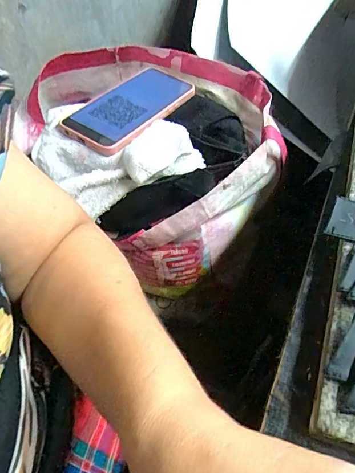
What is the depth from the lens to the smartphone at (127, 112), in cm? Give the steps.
Edge pixels: (80, 141), (177, 78)
Physical span parallel to the image plane: about 14.0 cm
Apparent span = sqrt((177 - 80)^2 + (141 - 78)^2) = 116 px
Focal length: about 370 px
Depth = focal length * physical span / apparent span = 370 * 14.0 / 116 = 44.7 cm
